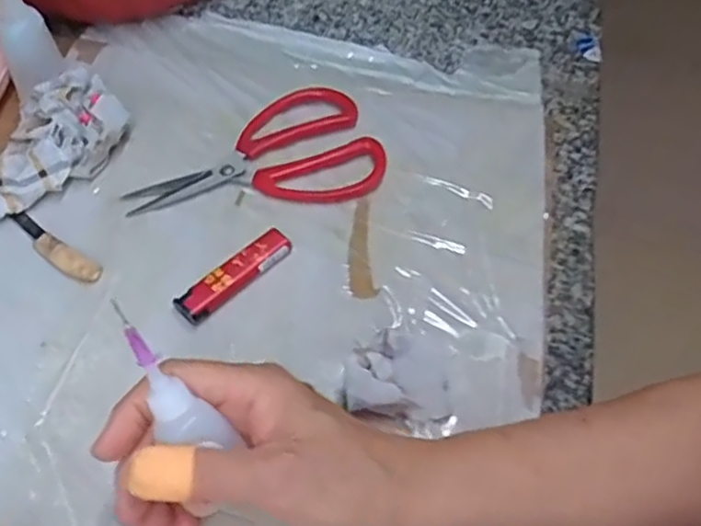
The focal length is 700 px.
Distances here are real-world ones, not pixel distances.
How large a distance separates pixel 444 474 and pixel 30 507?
0.200 metres

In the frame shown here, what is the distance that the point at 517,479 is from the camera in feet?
0.990

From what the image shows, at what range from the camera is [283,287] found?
41.0 cm

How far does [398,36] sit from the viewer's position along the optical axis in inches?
22.47

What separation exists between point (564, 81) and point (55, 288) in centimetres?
39.7

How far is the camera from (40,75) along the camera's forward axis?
0.475 metres

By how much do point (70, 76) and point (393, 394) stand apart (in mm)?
307

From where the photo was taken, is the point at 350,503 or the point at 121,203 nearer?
the point at 350,503

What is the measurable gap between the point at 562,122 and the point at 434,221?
0.148m

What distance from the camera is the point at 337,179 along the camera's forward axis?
459 mm

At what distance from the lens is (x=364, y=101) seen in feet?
1.646

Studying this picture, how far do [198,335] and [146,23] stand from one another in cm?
29.9

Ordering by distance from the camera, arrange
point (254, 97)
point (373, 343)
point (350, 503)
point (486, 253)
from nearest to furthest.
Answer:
point (350, 503) → point (373, 343) → point (486, 253) → point (254, 97)

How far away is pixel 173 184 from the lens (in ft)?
1.498

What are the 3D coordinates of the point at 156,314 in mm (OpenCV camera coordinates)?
(-110, 30, 399)

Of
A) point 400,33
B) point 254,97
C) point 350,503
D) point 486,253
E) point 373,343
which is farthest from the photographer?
point 400,33

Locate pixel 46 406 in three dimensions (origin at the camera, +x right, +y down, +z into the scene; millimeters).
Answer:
(-160, 76, 369)

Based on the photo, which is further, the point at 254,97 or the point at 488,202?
the point at 254,97

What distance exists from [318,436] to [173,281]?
167 mm

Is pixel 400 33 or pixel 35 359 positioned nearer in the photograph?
pixel 35 359

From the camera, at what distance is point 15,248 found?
1.395 feet

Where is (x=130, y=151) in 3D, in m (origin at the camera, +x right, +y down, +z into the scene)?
(-0.149, -0.076, 0.474)

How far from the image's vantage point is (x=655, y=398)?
1.112 feet
